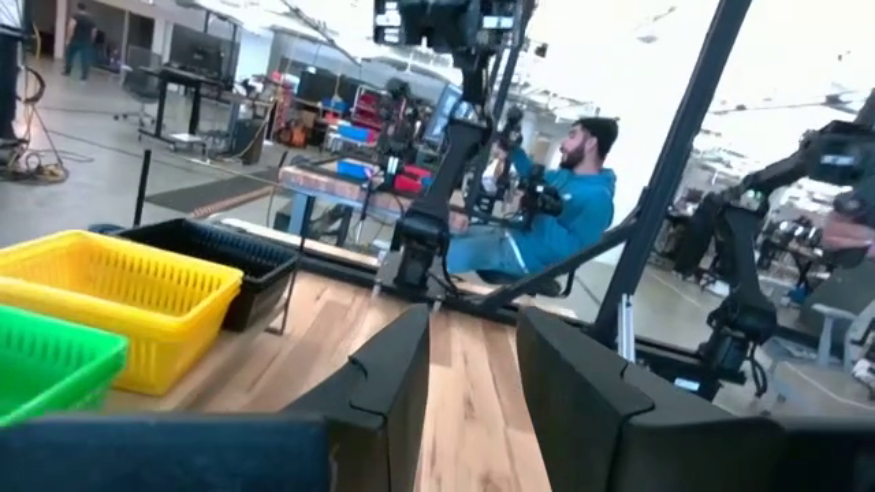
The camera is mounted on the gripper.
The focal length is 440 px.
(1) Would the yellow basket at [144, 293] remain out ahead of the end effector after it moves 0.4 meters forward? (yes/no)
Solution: no
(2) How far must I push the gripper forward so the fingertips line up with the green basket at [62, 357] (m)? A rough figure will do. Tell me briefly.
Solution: Estimated 0.13 meters.
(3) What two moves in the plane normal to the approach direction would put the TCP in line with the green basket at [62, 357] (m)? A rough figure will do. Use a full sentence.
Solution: 0.24 meters to the left and 0.09 meters down should do it.
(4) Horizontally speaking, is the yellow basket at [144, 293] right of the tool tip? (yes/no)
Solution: no
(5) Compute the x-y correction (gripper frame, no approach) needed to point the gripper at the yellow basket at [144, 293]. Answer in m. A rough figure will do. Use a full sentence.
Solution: The gripper should go 0.28 meters to the left and 0.12 meters down.
